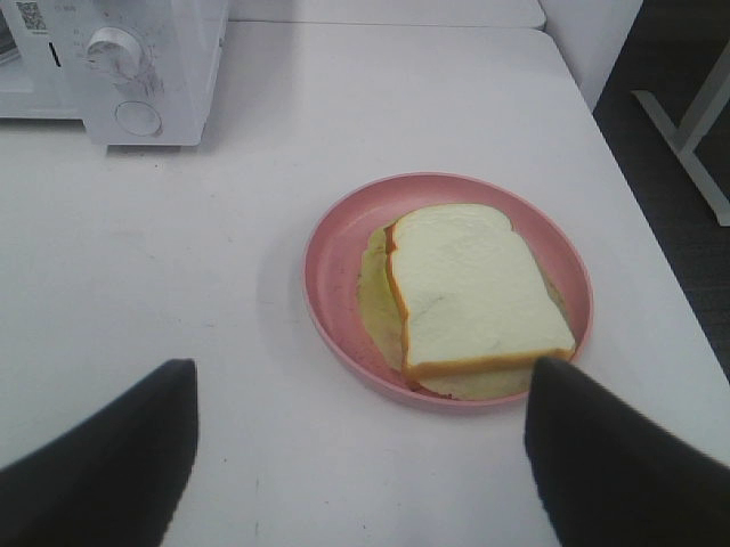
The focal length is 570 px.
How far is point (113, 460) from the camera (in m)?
0.08
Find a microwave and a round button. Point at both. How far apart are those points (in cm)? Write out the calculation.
Microwave: at (128, 67), depth ≈ 42.6 cm
Round button: at (138, 119), depth ≈ 48.1 cm
Offset across the image ≈ 2.9 cm
Depth offset = 48.1 - 42.6 = 5.5 cm
Total distance = sqrt(offset across the image^2 + depth offset^2) = sqrt(2.9^2 + 5.5^2) = 6.2 cm
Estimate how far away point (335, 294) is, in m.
0.42
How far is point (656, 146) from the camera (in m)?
1.69
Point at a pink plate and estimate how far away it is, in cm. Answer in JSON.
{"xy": [338, 242], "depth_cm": 45.1}
